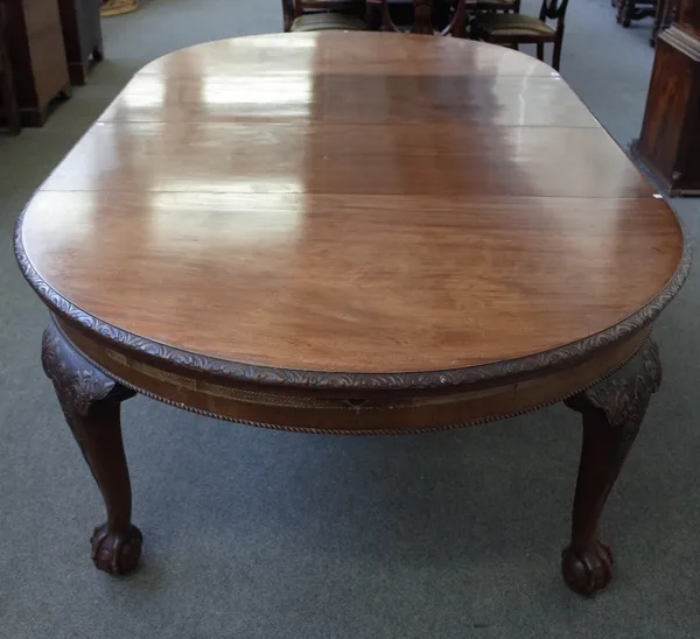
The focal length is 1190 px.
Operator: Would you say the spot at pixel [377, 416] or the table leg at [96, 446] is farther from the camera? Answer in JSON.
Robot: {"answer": "table leg at [96, 446]"}
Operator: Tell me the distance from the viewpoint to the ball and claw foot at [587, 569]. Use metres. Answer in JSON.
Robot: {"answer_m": 2.41}
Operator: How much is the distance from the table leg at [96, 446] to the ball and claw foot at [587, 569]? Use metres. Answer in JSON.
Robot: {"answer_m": 1.01}
